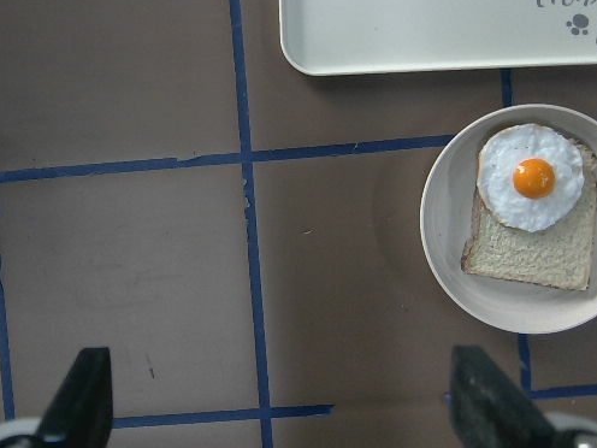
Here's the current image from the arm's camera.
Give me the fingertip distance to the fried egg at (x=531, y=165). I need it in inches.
15.7 inches
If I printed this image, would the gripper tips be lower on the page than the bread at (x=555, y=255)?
yes
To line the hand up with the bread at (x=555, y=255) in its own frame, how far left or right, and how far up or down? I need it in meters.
0.268 meters to the right and 0.063 meters down
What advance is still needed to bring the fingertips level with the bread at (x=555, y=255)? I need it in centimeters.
32.6 centimeters
